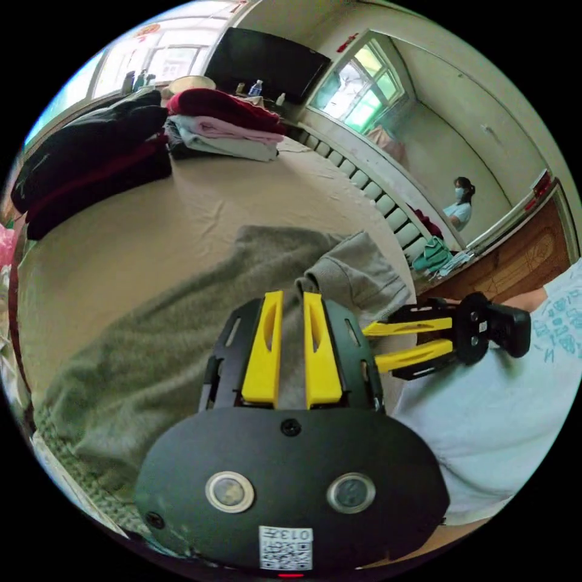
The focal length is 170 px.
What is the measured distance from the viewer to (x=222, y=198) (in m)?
0.363

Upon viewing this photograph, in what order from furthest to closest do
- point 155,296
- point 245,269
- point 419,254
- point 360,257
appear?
point 419,254, point 360,257, point 245,269, point 155,296

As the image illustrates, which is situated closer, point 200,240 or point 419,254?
point 200,240

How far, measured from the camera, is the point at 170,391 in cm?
14.3

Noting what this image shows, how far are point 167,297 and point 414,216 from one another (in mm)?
1683

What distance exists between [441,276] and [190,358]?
1.658 metres

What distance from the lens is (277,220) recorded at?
411mm

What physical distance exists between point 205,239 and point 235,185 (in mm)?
232

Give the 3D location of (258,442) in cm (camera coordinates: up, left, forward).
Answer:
(-4.6, 1.1, 4.1)

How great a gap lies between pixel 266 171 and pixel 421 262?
1370 millimetres

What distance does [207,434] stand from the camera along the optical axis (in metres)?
0.041

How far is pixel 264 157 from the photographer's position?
53.6 centimetres

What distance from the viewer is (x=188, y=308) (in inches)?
8.50

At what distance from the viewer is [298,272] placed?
33.3cm

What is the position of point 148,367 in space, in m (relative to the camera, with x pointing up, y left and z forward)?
(-0.088, 0.182, 0.155)

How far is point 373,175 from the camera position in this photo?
1195 mm

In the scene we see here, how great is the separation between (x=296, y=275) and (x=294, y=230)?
10.2 centimetres

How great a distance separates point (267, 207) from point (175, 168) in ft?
1.020

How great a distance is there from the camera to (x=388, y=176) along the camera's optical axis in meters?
1.159

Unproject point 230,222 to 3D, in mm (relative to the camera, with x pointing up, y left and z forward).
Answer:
(164, 141, 341)

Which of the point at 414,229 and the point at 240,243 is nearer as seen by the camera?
the point at 240,243

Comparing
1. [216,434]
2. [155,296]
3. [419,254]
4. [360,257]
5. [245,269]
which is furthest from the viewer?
[419,254]

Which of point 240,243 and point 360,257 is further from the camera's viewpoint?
point 360,257
